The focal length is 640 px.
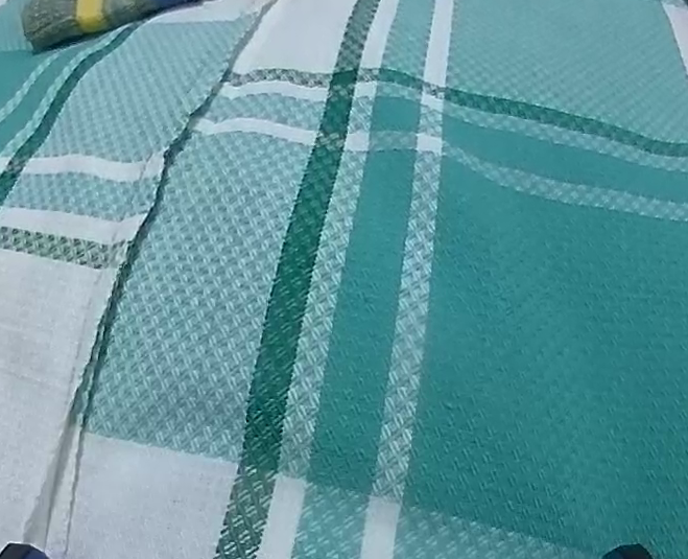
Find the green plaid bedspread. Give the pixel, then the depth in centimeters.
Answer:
(329, 305), 11.3 centimeters

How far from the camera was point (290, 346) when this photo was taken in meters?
0.108

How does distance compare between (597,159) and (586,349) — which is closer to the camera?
(586,349)

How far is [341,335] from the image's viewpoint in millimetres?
109

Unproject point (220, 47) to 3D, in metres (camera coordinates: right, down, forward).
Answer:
(-0.034, -0.067, 0.174)

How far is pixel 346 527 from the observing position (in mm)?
88

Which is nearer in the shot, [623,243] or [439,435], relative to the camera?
[439,435]

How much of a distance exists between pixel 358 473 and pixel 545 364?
1.42 inches

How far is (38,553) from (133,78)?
13.1cm

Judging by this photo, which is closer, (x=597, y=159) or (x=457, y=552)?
(x=457, y=552)

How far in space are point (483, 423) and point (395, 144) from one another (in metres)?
0.068

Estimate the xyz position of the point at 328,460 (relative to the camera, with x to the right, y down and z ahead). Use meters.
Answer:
(-0.002, 0.027, 0.095)

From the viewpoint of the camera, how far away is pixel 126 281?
0.395 feet

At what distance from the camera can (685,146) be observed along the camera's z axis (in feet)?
0.456

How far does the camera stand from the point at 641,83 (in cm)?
15.6

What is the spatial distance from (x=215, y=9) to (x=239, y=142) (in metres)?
0.076

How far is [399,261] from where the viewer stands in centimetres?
11.8

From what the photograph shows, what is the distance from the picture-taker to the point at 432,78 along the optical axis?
15.6 centimetres
